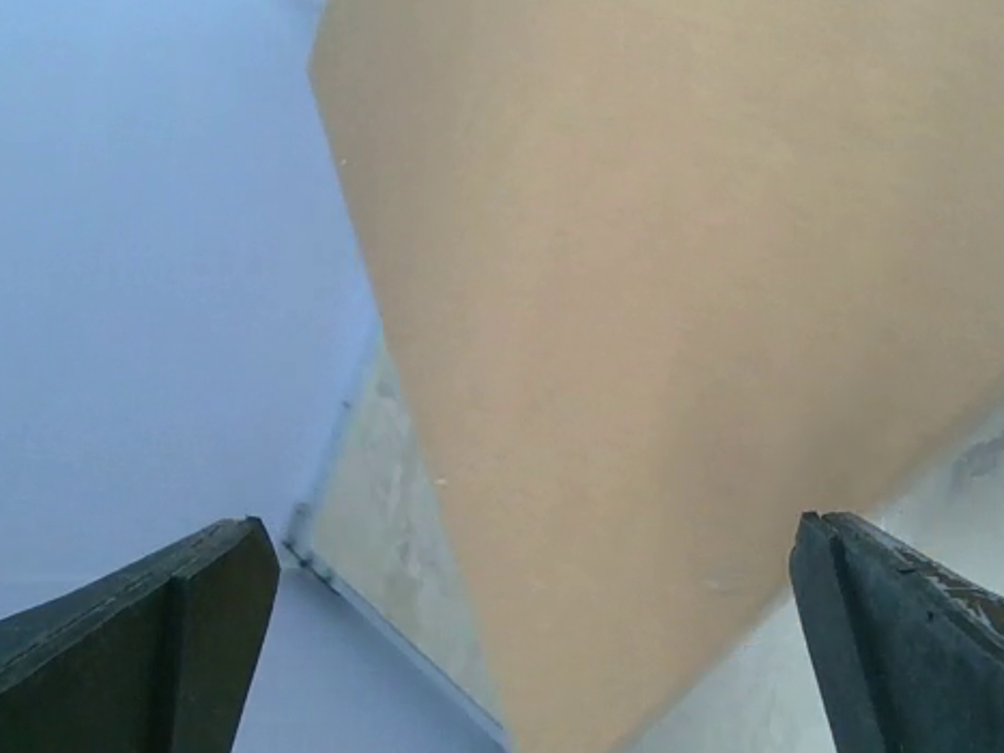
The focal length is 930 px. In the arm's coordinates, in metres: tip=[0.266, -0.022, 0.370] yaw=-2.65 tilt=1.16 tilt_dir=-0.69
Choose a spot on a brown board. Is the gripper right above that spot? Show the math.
Brown board: pixel (777, 119)
Going straight down, the gripper lands at: (730, 549)
Offset right in the picture ≈ 0.016 m
Offset up in the picture ≈ 0.089 m
Picture right, in the arm's axes = (cos(yaw), sin(yaw)) = (cos(-2.65), sin(-2.65)) = (-0.882, -0.472)
Picture up, in the arm's axes = (-sin(yaw), cos(yaw)) = (0.472, -0.882)
Move = offset right * picture right + offset up * picture up = 0.016 * (-0.882, -0.472) + 0.089 * (0.472, -0.882) = (0.028, -0.086) m
Goal = tip + move = (0.266, -0.022) + (0.028, -0.086) = (0.294, -0.108) m
Distance to move = sqrt(0.028^2 + (-0.086)^2) = 0.090 m
Lined up (within 0.02 m)? 0.090 >= 0.02, so no
